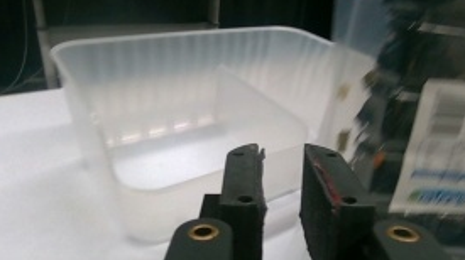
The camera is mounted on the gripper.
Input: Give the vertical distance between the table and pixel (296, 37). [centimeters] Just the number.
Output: 8.5
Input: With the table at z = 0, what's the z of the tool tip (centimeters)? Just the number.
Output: 11.8
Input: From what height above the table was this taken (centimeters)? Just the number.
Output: 18.5
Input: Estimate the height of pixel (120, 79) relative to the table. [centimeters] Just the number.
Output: 5.8
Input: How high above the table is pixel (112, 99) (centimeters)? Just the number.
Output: 4.2
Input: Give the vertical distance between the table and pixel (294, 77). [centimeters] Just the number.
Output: 4.7
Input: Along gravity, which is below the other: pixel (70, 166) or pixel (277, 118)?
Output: pixel (70, 166)
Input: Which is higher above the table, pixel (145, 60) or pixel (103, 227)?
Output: pixel (145, 60)
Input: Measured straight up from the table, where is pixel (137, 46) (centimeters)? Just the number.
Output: 8.3
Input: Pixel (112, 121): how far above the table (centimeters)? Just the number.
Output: 2.2
